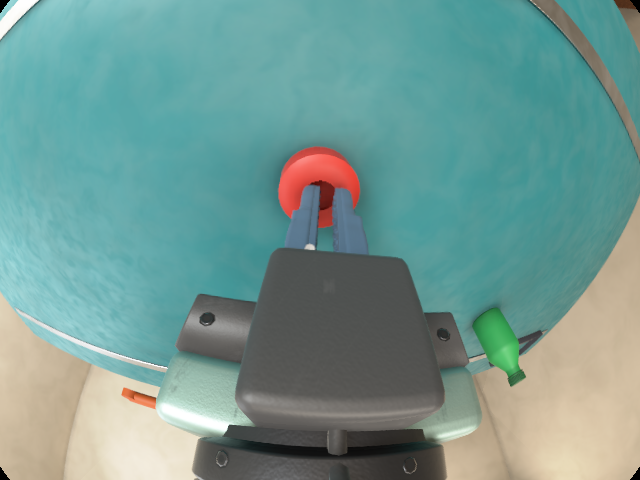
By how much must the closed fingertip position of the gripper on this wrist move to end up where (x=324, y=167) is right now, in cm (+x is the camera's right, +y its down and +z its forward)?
(-0.2, -1.9, -1.2)

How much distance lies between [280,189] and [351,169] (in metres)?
0.052

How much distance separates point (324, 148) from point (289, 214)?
0.056 m

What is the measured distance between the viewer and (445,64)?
0.131m

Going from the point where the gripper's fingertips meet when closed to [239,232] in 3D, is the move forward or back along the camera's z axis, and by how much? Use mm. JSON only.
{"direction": "forward", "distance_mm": 44}

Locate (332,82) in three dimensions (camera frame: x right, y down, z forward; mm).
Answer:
(9, -111, 141)

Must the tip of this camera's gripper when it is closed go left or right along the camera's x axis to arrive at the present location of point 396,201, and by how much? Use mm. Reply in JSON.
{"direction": "right", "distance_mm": 64}

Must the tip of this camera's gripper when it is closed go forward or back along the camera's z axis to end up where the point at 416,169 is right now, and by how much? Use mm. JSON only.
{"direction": "forward", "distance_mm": 20}

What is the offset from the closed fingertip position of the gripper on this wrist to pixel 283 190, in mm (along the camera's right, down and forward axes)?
(-31, -5, -2)

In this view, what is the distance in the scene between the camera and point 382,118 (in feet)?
0.522

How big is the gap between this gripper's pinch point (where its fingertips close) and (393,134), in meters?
0.075

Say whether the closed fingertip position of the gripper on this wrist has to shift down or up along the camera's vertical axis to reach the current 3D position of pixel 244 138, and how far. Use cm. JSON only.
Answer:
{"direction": "up", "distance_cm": 4.6}

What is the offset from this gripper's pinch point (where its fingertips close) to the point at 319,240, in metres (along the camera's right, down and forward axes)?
(-0.005, 0.031, 0.057)

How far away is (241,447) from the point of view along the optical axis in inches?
1.09

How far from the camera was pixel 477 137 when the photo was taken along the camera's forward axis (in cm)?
16.8

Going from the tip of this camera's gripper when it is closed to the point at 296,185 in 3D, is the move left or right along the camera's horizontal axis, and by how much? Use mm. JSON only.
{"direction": "left", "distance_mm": 21}

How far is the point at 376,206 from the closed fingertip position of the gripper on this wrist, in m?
0.060

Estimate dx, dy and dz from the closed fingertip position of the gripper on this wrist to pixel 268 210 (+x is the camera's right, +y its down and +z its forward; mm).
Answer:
(-49, 5, 33)

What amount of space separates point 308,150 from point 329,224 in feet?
0.194

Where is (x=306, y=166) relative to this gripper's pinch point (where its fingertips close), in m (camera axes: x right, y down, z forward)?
(-0.014, -0.019, -0.012)
